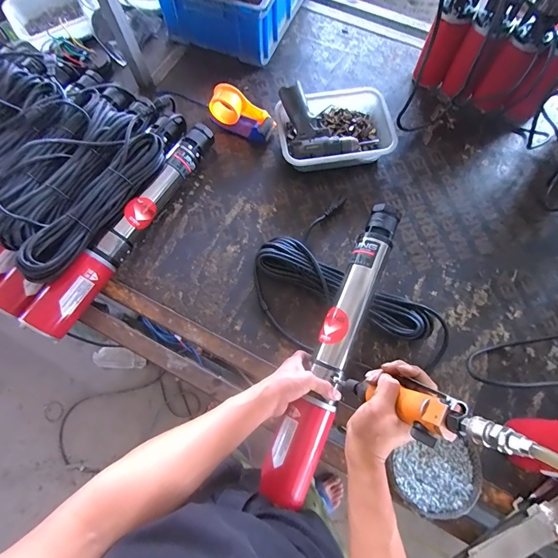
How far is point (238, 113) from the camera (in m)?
0.740
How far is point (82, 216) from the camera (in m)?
0.601
